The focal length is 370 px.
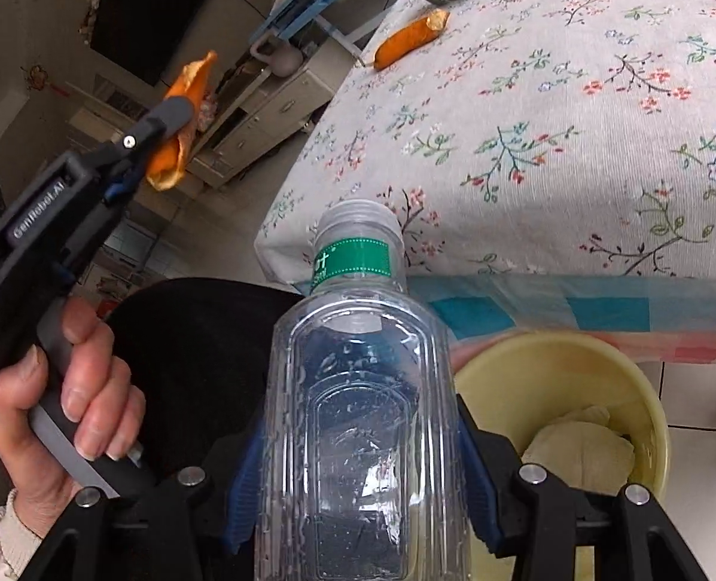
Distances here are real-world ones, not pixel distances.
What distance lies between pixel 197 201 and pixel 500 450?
3.94 metres

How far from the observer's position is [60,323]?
140mm

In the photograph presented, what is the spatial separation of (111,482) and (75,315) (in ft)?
0.29

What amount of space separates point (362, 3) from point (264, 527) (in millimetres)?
1828

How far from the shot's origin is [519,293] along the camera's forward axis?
0.14 m

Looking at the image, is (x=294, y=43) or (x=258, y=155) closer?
(x=294, y=43)

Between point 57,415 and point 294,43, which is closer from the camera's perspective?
point 57,415

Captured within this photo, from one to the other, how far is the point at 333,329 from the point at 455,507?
6.0cm

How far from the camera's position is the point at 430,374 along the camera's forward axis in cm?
10.0

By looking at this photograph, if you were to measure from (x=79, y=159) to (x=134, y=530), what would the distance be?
140 millimetres

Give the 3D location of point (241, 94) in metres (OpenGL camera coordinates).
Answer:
(-0.607, 1.042, -1.675)

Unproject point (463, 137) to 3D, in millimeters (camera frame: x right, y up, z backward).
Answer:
(51, 76, -165)

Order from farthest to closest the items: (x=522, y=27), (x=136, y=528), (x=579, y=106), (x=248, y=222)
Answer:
(x=248, y=222) → (x=522, y=27) → (x=579, y=106) → (x=136, y=528)

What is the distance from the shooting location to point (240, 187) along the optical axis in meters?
2.37

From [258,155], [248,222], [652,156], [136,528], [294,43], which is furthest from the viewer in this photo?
[258,155]

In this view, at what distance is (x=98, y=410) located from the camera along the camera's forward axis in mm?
141

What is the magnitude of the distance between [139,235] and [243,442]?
4.88 metres

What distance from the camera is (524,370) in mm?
257

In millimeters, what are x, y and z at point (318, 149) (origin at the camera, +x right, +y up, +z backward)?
(-34, 121, -297)

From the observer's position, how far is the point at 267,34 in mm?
1201

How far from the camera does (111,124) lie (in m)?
2.82

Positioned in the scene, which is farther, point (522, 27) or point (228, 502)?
point (522, 27)

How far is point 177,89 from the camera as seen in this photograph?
151 mm
